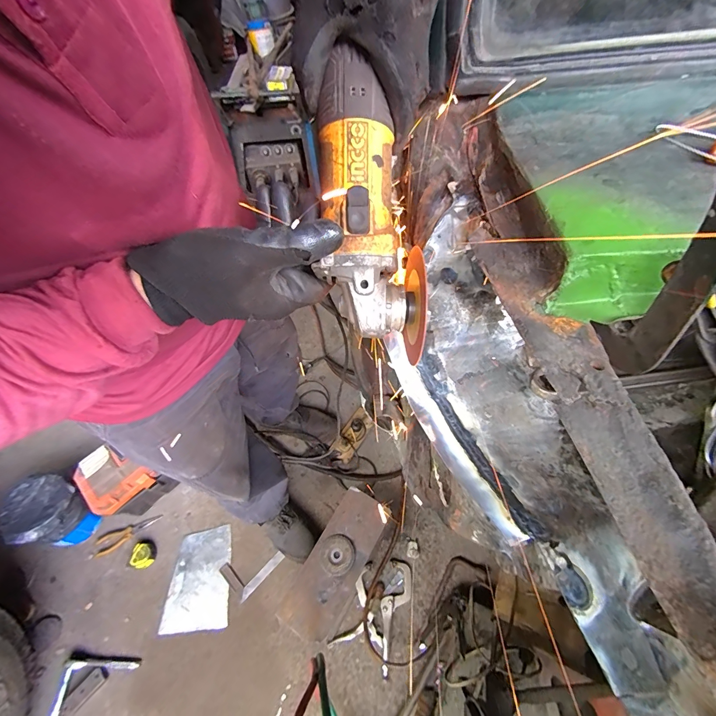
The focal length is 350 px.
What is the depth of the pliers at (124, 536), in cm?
113.3
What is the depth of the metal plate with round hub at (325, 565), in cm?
82.2
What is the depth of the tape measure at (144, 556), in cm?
107.2
